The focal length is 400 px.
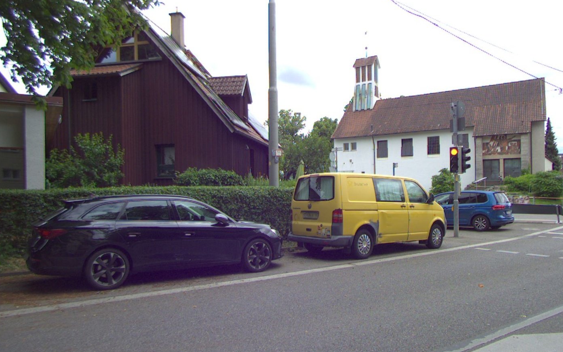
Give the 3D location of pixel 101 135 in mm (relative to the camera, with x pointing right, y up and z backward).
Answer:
(-7012, 1503, -15554)

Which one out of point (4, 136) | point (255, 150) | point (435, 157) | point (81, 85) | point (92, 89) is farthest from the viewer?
point (435, 157)

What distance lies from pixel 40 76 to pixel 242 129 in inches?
370

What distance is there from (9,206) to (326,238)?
640 centimetres

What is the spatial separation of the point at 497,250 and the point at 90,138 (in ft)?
42.8

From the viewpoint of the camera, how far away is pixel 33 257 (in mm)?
5749

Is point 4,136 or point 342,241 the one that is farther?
point 4,136

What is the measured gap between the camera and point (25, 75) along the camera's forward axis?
7.53 meters

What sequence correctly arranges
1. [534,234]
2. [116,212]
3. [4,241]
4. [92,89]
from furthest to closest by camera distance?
[92,89] → [534,234] → [4,241] → [116,212]

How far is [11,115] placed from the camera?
12282 mm

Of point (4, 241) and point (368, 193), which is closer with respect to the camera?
point (4, 241)

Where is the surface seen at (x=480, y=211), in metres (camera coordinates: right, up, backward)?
(8.02, -1.41, -16.01)

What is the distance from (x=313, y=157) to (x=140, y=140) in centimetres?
878

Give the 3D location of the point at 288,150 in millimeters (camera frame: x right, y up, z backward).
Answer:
(413, 1324, -21742)

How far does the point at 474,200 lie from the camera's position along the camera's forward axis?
16107 mm

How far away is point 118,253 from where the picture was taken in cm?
624

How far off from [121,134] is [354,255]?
10730 mm

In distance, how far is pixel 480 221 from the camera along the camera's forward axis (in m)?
15.8

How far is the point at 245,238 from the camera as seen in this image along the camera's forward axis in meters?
7.53

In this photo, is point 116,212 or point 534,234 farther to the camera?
point 534,234

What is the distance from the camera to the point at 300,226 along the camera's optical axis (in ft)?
31.1

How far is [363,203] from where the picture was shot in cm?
924

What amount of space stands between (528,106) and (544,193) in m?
18.3
